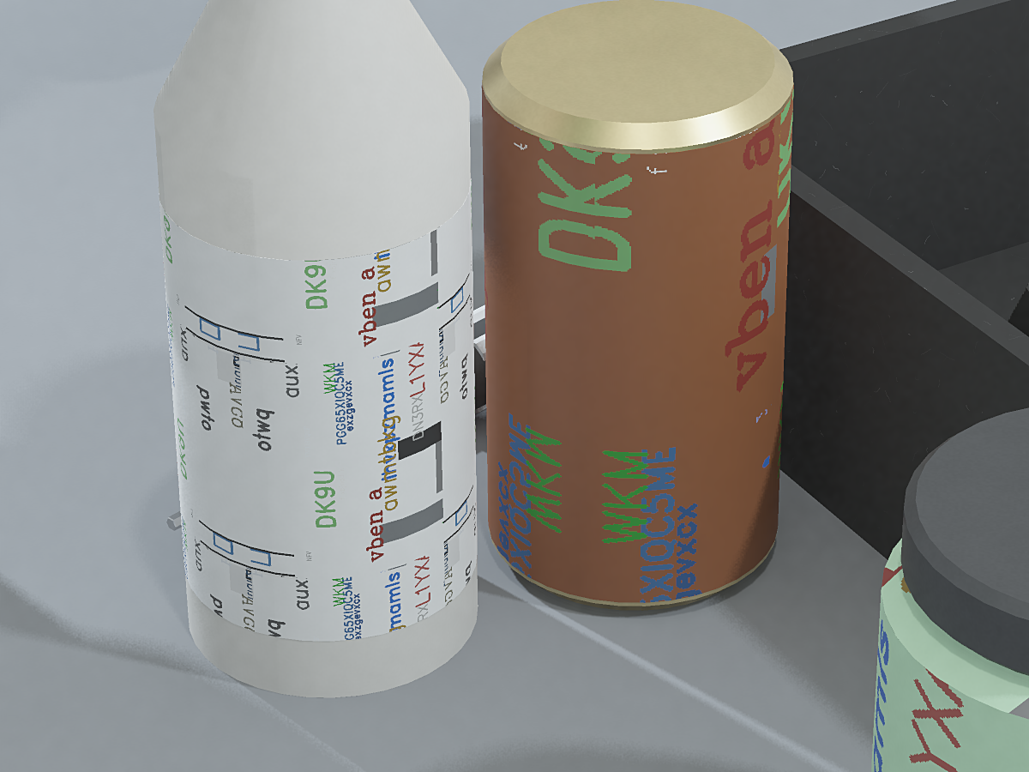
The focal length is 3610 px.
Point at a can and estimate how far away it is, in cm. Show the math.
Pixel: (635, 299)
Endpoints: (484, 305), (785, 305)
Apparent size = 785 - 484 = 301 px
Real size ~ 6.5 cm
Depth = focal length * real size / apparent size = 3610 * 6.5 / 301 = 78.0 cm
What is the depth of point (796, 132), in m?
0.88
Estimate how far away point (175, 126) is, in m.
0.72
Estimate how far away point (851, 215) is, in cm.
80.2
